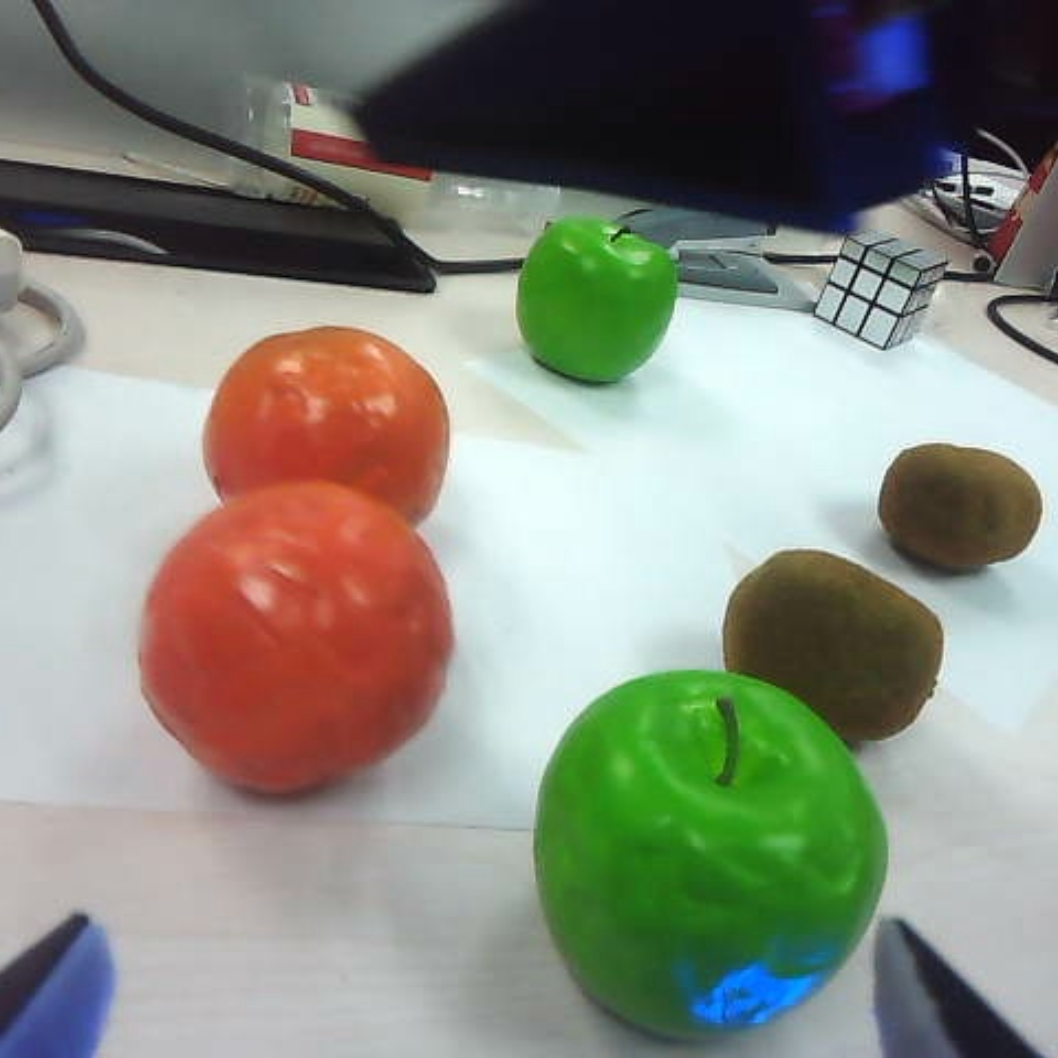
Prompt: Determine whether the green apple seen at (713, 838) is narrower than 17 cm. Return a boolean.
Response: true

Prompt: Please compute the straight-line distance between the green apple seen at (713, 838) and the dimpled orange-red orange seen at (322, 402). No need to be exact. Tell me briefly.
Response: roughly 18 cm

